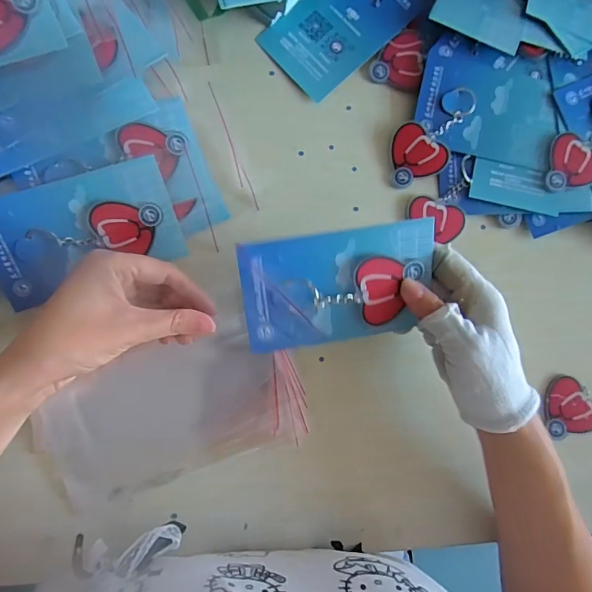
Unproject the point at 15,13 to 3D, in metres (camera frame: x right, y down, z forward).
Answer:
(-0.183, -0.184, 0.273)

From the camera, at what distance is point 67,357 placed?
0.792 ft

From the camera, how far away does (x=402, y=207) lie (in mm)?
378

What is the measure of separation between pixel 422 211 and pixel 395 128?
80 millimetres

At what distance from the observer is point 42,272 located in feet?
1.019

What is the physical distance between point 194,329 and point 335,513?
7.87 inches

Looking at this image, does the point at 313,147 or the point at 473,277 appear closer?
the point at 473,277

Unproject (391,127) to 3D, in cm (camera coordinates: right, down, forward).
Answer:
(8.5, -15.1, 38.6)

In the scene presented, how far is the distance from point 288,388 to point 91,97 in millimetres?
262

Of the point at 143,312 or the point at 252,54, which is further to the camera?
the point at 252,54

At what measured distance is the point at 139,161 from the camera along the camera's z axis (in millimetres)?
314

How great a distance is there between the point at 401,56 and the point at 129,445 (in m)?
0.408

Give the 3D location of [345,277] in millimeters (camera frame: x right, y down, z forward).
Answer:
(33, -13, 289)

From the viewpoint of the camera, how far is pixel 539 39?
15.11 inches

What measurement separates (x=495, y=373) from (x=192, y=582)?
21.7 cm

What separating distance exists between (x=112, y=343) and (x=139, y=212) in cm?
11.2

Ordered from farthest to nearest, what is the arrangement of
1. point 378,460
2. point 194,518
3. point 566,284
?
point 566,284
point 378,460
point 194,518

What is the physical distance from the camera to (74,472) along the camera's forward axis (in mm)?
315

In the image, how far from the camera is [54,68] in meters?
0.289

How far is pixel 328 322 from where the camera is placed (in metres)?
0.300

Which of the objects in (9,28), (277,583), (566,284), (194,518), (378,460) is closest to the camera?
(277,583)

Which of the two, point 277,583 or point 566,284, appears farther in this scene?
point 566,284

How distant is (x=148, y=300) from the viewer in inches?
11.73
